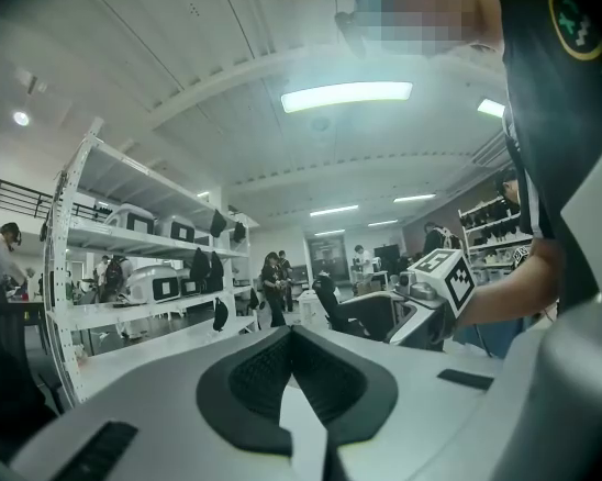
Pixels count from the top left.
whats closer to the camera the surface at (211, 116) or the surface at (420, 161)
Use a full sentence.
The surface at (211, 116) and the surface at (420, 161) differ in depth, and the closer of them is the surface at (211, 116).
The surface at (280, 127) is how far from the camera? Use a full sentence.
Along the camera's viewing axis, the surface at (280, 127) is 1.98 metres out.
Range to the surface at (169, 152)? Use a full sentence.
Relative to the camera, the surface at (169, 152) sits at a depth of 1.53 metres.
Depth reading at the surface at (335, 124)? Use a full sentence.
The distance between the camera and the surface at (335, 124) comes out to 2.06 metres.
Which is closer to the camera if you compare the surface at (359, 216) and the surface at (144, 239)? Use a full sentence.
Of the surface at (359, 216) and the surface at (144, 239), the one in front from the camera's view is the surface at (144, 239).
